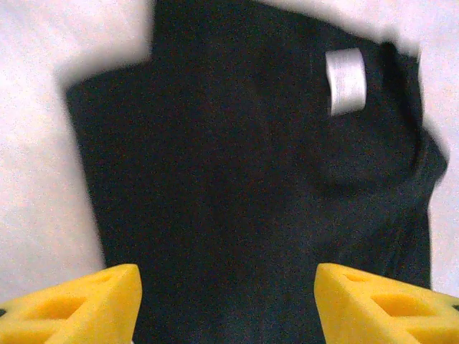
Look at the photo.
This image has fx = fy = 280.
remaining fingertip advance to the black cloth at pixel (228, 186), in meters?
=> 0.075 metres
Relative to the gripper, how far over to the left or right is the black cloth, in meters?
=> right by 0.001 metres
